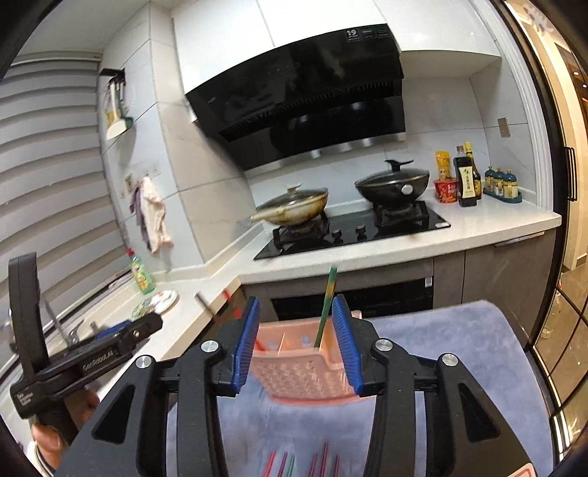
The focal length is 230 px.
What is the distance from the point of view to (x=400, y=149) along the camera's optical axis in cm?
101.7

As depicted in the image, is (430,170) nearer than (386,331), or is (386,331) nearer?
(386,331)

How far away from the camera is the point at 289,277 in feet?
2.489

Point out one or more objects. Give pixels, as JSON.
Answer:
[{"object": "green chopstick", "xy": [325, 308]}]

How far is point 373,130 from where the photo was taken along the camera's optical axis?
0.941 meters

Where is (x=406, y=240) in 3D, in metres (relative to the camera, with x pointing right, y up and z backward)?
(0.356, 0.019, -0.673)

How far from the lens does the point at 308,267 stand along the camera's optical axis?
2.384 ft

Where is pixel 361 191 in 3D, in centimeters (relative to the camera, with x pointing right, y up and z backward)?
(26.0, 21.7, -85.6)

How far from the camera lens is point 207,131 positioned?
2.953 feet

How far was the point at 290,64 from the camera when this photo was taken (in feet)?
2.159

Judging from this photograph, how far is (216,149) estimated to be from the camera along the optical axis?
1.019 m

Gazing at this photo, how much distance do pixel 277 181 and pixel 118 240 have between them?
939 millimetres

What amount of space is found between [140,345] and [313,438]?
0.520 metres

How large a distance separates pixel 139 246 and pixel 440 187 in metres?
1.478

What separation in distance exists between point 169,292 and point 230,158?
0.771 m

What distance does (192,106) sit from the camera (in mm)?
801

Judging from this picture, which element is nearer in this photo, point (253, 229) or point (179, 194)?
point (179, 194)

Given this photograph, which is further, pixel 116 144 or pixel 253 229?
pixel 253 229
